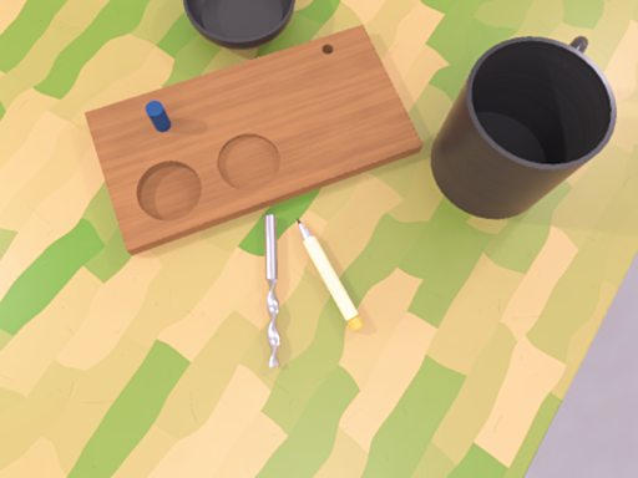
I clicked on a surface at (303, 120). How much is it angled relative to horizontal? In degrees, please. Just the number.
0
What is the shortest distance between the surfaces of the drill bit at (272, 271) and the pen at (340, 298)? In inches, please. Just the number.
0.6
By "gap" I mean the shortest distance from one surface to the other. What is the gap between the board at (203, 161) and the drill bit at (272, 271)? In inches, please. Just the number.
0.3
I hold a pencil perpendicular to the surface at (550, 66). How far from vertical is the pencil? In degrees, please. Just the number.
90
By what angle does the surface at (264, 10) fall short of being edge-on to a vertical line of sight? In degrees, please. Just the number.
90
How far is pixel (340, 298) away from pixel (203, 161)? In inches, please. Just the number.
5.3
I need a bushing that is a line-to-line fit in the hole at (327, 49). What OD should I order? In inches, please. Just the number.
0.3
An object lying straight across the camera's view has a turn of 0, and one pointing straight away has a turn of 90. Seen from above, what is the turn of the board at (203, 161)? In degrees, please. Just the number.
22
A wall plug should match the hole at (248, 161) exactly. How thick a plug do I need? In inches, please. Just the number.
1.7
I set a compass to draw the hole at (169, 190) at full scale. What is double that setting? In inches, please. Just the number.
1.7
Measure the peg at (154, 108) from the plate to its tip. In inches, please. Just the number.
0.9
